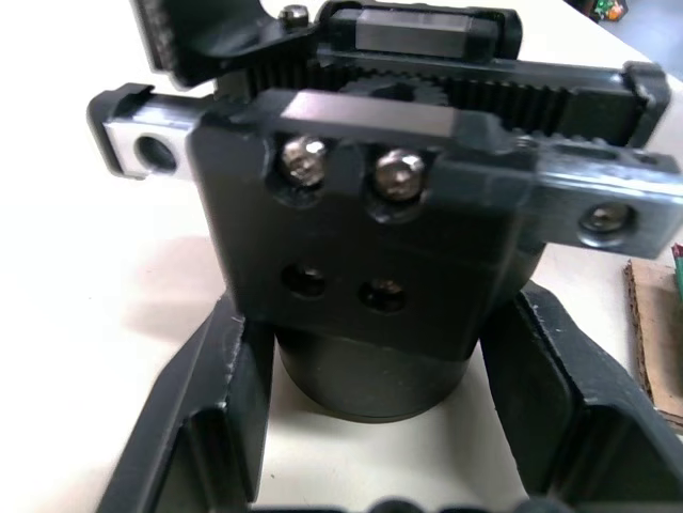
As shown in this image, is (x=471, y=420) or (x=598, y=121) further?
(x=471, y=420)

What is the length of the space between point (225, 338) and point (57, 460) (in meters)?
0.05

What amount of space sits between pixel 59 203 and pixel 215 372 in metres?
0.11

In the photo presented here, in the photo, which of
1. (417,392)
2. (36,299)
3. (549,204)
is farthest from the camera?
(36,299)

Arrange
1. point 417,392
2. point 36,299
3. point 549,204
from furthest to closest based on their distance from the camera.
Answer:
point 36,299 → point 417,392 → point 549,204

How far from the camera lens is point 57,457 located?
8.1 centimetres

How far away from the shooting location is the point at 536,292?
72 mm

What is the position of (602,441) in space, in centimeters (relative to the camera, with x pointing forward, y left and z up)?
(5.7, -3.6, -2.5)

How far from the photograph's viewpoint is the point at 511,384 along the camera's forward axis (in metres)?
0.07

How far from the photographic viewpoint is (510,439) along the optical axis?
0.232ft

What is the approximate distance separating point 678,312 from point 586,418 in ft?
0.23

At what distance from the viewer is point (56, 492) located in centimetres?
7.6

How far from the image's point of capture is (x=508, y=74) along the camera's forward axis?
62mm

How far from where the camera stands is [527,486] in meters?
0.07

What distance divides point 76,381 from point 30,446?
0.047ft

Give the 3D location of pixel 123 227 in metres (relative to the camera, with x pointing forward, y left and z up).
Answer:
(0.128, 0.067, 0.009)

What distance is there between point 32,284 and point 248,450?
0.09 meters

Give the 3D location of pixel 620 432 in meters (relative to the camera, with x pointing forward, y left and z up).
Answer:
(0.055, -0.037, -0.023)

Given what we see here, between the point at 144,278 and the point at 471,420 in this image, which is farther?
the point at 144,278

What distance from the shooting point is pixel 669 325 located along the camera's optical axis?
4.02 inches

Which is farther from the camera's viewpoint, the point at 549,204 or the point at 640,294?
the point at 640,294

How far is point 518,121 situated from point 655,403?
71 mm

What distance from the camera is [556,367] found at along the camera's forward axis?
0.197 ft
